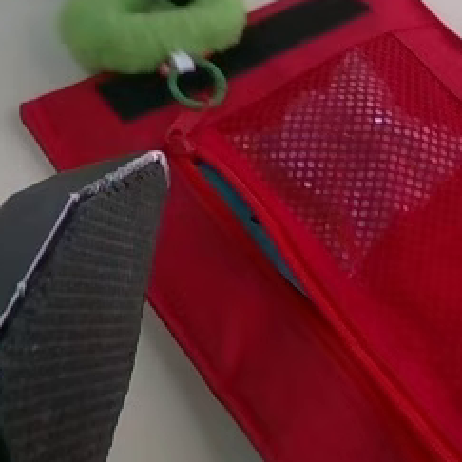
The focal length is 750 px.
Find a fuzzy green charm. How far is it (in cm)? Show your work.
Position in the image: (116, 25)
Edge pixels: (59, 24), (245, 14)
Apparent span = √((245 - 59)² + (24 - 14)²) = 186 px
Physical span ≈ 7.7 cm
Distance = focal length · physical span / apparent span = 750 · 7.7 / 186 = 31.0 cm
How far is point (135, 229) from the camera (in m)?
0.092
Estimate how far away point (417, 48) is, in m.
0.342
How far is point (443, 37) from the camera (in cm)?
35.1
